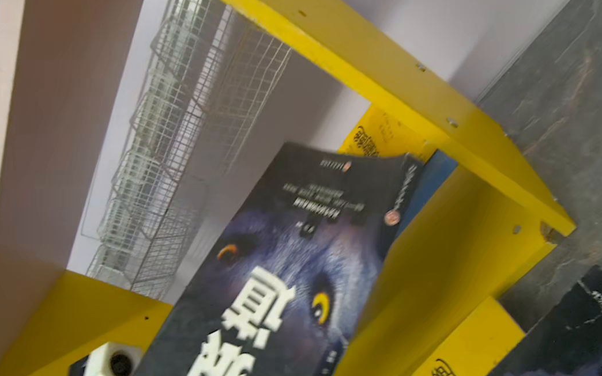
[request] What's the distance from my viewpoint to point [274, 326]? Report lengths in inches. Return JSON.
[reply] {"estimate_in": 9.1}
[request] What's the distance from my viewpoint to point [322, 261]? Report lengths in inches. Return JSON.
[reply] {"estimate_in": 9.4}
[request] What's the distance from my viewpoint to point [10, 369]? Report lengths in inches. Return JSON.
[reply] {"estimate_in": 19.7}
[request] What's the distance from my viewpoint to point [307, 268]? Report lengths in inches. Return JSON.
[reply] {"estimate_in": 9.6}
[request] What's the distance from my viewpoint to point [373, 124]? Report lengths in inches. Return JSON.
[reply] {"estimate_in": 15.7}
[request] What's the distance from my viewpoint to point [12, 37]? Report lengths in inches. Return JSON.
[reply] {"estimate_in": 10.3}
